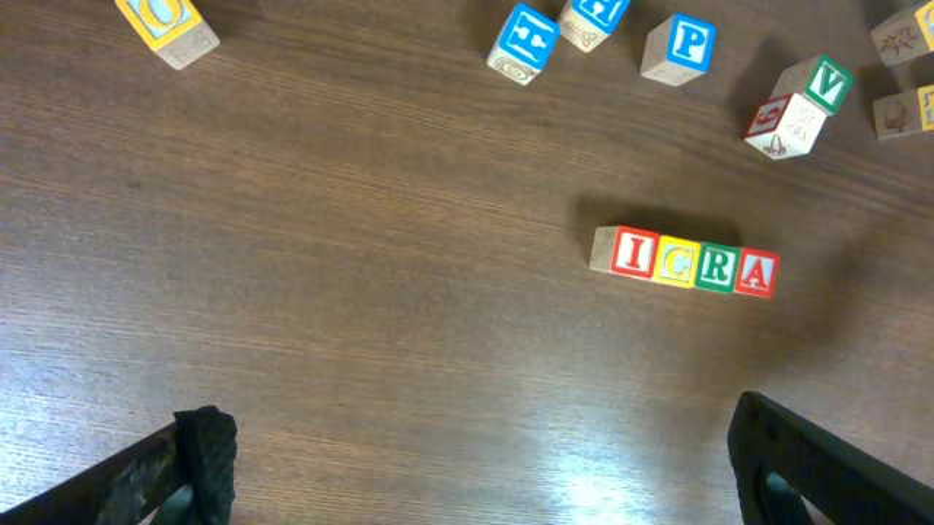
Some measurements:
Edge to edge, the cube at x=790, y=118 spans 40 mm.
